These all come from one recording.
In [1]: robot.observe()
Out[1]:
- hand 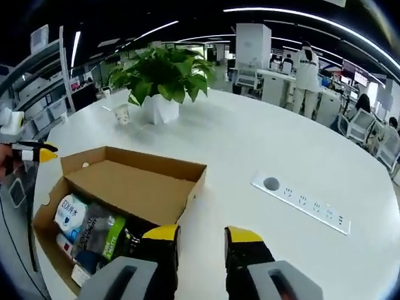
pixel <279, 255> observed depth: 7 in
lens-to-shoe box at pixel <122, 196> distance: 8 in
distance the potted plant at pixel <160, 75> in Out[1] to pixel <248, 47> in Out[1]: 210 in
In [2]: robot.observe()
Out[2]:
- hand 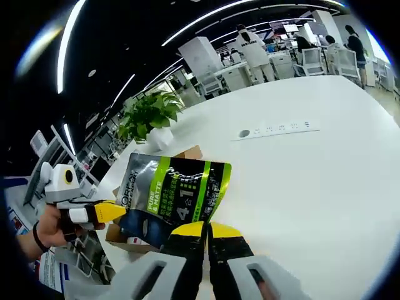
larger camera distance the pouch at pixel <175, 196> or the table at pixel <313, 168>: the table
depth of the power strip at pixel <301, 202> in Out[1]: 10 in
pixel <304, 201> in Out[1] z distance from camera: 10 in
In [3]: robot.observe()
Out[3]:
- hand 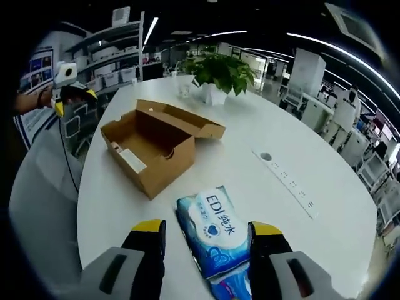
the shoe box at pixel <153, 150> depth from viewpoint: 15 in
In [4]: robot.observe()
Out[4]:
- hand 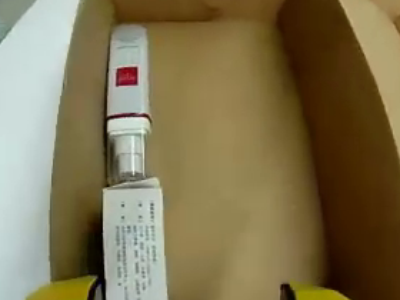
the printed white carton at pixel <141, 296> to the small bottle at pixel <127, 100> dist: 5 in
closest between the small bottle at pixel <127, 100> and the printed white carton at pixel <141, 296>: the printed white carton
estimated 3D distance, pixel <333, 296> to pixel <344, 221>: 4 in
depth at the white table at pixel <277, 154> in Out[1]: 15 in
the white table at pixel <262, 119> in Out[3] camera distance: 25 in
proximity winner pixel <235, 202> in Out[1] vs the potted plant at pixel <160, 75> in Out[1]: pixel <235, 202> in Out[1]
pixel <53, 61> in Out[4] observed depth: 9 in
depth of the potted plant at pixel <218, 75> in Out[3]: 21 in
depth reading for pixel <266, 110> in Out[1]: 26 in
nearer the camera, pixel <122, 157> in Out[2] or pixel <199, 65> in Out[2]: pixel <122, 157> in Out[2]
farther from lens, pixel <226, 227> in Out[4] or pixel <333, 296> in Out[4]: pixel <226, 227> in Out[4]
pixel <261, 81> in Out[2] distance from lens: 84 in
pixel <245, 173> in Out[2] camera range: 12 in
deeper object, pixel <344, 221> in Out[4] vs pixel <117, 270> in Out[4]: pixel <344, 221> in Out[4]
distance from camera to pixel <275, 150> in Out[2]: 12 in
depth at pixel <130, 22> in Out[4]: 9 in
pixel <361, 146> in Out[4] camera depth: 6 in
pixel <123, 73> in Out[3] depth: 59 in
